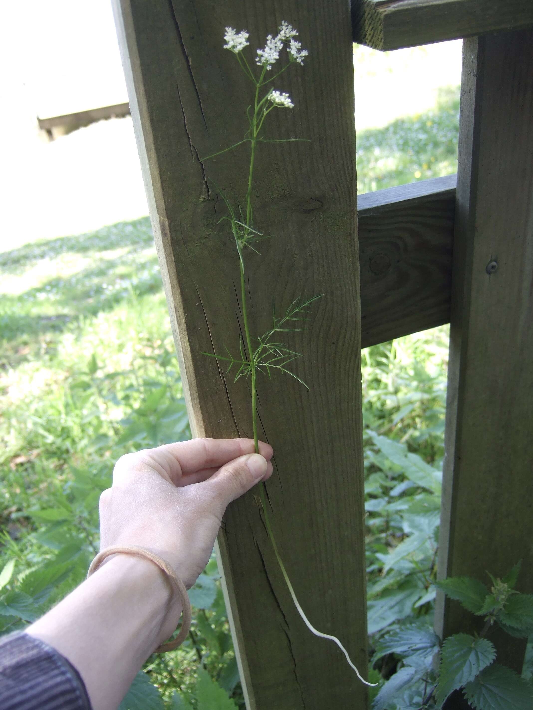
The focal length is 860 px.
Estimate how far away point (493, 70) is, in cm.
52.8
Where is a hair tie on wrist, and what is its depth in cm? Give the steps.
Position in the image: (170, 576)
Endpoints: (119, 548), (189, 628)
Span in pixels = sqrt((189 - 119)**2 + (628 - 548)**2) = 106 px
Physical span ~ 6.2 cm
Depth = focal length * physical span / span in pixels = 860 * 6.2 / 106 = 50.3 cm
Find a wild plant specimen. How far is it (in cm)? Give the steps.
Position in the image: (247, 235)
Endpoints: (242, 32), (366, 683)
Span in pixels = sqrt((366 - 242)**2 + (683 - 32)**2) = 663 px
Physical span ~ 38.7 cm
Depth = focal length * physical span / span in pixels = 860 * 38.7 / 663 = 50.2 cm
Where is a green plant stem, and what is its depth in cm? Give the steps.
Position in the image: (254, 370)
Endpoints: (262, 72), (364, 681)
Span in pixels = sqrt((364 - 262)**2 + (681 - 72)**2) = 617 px
Physical span ~ 37.6 cm
Depth = focal length * physical span / span in pixels = 860 * 37.6 / 617 = 52.4 cm
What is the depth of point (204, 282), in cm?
51.6
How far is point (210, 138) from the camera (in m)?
0.486
